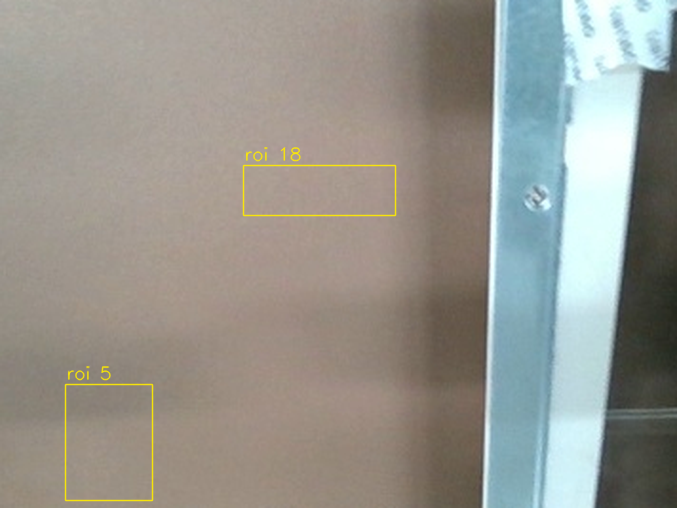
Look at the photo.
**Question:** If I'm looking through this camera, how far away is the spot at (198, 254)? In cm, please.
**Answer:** ~25.8 centimeters

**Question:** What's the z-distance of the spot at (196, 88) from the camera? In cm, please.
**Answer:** ~23.8 centimeters

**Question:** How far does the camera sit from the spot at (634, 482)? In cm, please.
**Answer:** ~29.2 centimeters

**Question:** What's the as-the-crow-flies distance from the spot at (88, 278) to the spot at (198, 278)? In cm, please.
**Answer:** ~3.8 centimeters

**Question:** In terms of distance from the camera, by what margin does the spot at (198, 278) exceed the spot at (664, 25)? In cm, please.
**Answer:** ~6.8 centimeters

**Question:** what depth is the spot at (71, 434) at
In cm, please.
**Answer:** ~28.6 centimeters

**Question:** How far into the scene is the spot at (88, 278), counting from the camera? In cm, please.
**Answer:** ~26.2 centimeters

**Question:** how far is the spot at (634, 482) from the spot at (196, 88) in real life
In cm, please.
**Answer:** ~22.9 centimeters

